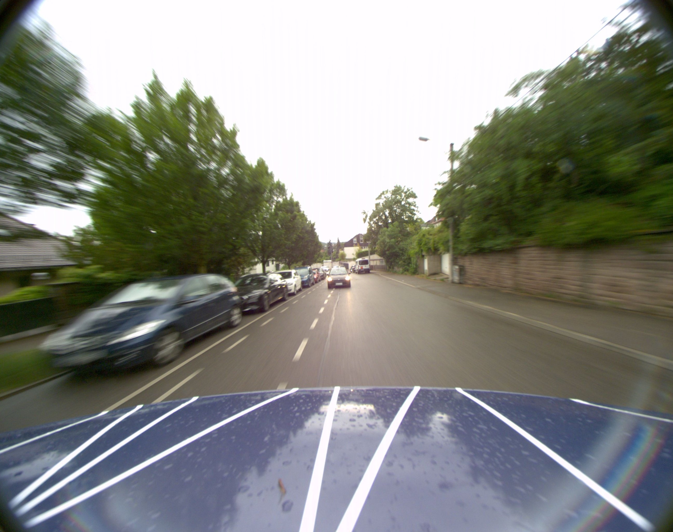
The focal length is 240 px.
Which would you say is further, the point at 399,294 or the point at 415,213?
the point at 415,213

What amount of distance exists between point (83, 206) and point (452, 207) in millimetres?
13790

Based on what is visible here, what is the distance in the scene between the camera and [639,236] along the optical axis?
543 centimetres

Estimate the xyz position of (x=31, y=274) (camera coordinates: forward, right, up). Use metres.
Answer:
(11.85, -15.39, -0.32)

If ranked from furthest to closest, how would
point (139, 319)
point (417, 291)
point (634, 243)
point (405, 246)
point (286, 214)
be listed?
1. point (405, 246)
2. point (286, 214)
3. point (417, 291)
4. point (634, 243)
5. point (139, 319)

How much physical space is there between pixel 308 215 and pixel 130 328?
22873 mm

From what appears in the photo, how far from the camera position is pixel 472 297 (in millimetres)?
9400

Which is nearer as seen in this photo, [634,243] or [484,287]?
[634,243]

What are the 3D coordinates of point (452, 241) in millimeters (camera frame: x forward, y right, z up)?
(14578, 7083, 1658)

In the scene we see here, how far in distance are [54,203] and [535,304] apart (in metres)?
13.0

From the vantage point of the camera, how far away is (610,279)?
6.15 metres

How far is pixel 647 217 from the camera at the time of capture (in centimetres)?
698

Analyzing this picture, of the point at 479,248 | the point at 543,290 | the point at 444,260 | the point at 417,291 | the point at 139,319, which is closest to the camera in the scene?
the point at 139,319

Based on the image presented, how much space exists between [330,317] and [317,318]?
42 centimetres

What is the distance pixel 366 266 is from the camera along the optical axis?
38398 millimetres

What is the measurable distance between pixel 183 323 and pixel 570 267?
414 inches

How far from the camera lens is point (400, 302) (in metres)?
9.69

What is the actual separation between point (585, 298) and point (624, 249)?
5.43 ft

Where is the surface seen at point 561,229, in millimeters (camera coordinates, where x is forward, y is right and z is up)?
(7383, 6994, 1209)

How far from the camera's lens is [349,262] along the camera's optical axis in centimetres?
7210

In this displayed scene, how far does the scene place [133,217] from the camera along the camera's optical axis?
6619 millimetres

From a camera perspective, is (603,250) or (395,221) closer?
(603,250)

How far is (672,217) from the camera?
255 inches
